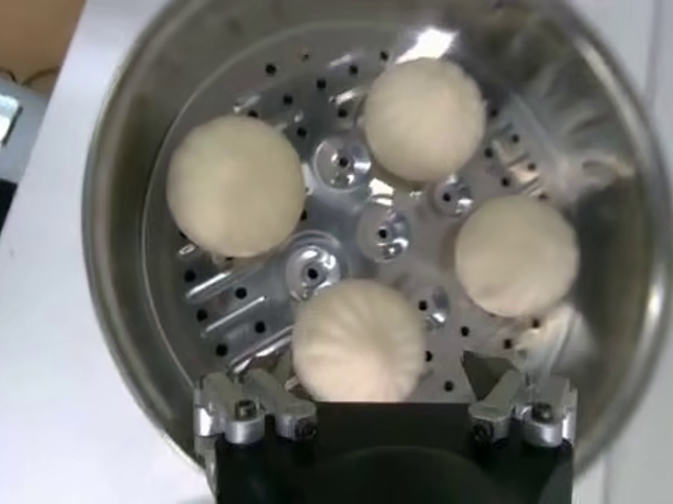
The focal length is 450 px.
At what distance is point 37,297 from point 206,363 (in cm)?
22.2

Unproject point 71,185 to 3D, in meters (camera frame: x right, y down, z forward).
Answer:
(-0.229, -0.058, 0.399)

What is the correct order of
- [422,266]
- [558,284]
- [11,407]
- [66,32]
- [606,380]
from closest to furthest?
1. [606,380]
2. [558,284]
3. [422,266]
4. [11,407]
5. [66,32]

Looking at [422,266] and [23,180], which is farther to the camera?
[23,180]

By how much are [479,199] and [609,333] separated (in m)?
0.107

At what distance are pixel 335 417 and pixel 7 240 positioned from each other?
364mm

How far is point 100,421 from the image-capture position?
0.377 m

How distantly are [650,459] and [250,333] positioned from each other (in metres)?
0.409

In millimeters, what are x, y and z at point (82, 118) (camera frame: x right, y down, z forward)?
(-225, -119, 408)

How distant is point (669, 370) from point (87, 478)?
1.717 ft

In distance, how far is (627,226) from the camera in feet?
0.780

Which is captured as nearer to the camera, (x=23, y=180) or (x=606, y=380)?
(x=606, y=380)

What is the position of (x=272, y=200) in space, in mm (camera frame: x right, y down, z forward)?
(-32, -26, 226)

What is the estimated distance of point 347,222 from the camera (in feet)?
0.897

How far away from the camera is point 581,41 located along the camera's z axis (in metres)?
0.238

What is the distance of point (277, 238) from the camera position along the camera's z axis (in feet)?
0.781

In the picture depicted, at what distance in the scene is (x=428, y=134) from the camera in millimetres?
251

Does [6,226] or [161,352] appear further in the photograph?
[6,226]

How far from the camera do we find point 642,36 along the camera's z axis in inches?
20.11

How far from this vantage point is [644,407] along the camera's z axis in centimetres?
42.5

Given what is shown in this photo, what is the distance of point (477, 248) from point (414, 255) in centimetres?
3.9

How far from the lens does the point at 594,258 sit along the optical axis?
0.826ft

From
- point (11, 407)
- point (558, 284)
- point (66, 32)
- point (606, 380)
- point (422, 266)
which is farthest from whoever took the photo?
point (66, 32)
